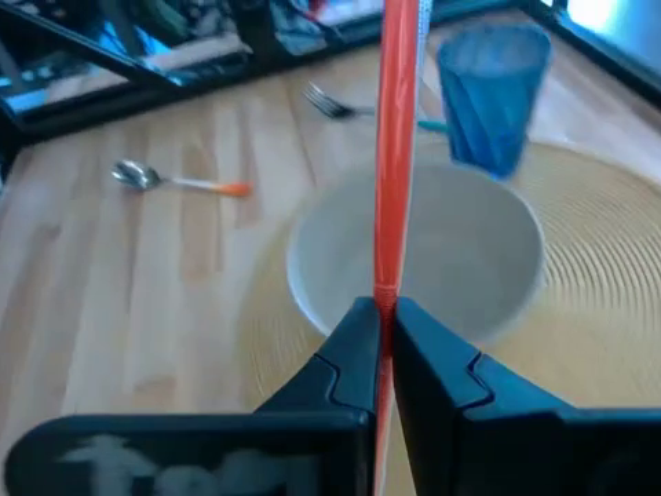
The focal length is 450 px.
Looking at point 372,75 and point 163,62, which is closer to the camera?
point 372,75

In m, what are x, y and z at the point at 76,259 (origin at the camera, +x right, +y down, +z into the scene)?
(-0.252, 0.012, 0.454)

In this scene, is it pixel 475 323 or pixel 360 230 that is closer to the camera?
pixel 475 323

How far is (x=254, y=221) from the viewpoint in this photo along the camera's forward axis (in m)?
0.439

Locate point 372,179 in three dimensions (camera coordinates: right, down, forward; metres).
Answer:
(0.033, -0.053, 0.350)

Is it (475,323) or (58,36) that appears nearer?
(475,323)

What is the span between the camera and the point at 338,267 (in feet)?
1.167

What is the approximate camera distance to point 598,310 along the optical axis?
0.305m

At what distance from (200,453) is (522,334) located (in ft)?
1.021

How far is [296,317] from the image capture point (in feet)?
1.166

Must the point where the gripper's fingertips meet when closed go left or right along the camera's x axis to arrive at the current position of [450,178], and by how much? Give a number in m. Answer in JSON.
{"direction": "right", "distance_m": 0.077}

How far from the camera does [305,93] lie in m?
0.579

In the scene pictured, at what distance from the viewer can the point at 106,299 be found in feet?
1.345

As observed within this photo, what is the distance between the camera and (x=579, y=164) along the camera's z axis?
399mm

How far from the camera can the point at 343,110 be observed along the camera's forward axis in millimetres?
526

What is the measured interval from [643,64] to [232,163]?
1.495 ft

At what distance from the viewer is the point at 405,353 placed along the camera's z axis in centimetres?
8.7

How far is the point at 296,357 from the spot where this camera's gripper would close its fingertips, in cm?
23.5

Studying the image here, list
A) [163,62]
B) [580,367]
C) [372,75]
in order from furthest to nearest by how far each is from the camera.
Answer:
[163,62] → [372,75] → [580,367]

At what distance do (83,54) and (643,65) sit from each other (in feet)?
2.124

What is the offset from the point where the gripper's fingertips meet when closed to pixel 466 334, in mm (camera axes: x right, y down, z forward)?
(80, 42, 201)

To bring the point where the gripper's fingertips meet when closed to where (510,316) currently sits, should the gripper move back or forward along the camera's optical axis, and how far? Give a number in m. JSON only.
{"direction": "forward", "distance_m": 0.166}

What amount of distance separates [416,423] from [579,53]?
58.4cm

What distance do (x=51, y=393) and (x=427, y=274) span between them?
0.307 m

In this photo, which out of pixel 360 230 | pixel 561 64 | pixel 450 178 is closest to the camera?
pixel 450 178

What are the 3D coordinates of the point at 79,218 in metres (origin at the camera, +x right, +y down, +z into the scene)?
(-0.273, -0.032, 0.497)

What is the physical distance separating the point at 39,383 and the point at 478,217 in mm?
369
